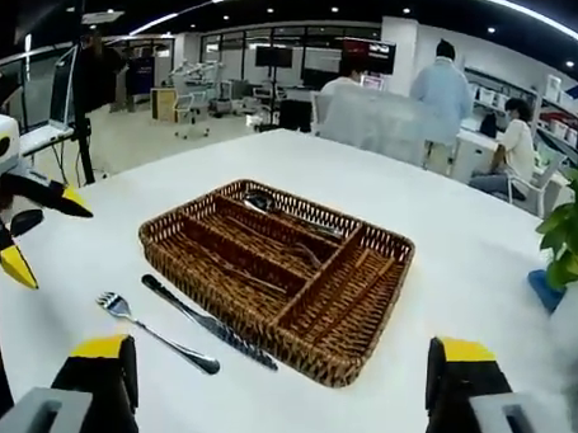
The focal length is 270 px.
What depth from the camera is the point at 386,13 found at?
3776mm

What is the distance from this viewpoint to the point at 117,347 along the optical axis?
3.15 inches

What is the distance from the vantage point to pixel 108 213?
46.7 centimetres

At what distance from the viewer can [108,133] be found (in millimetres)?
3881

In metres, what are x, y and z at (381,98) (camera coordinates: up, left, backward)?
(0.484, -0.383, -0.978)

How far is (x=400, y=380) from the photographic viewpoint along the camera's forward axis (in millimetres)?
235

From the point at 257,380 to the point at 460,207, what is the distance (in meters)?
0.682

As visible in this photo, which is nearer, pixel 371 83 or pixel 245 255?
pixel 245 255

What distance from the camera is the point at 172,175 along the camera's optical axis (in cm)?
64.7

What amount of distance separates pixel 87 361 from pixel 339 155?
36.27 inches

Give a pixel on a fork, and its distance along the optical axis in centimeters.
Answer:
(193, 358), 24.4 centimeters

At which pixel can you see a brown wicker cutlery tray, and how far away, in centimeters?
(283,274), 32.4 centimeters

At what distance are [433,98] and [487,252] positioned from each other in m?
1.840

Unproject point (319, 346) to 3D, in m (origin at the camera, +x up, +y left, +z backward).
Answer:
(-0.142, -0.035, -0.269)

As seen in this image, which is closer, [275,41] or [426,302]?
[426,302]

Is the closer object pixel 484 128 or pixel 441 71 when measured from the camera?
pixel 441 71

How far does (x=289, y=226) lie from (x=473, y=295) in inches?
12.94

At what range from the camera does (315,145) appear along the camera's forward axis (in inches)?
38.88

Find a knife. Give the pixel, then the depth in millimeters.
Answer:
[207, 321], 288 millimeters

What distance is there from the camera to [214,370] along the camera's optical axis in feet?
0.774
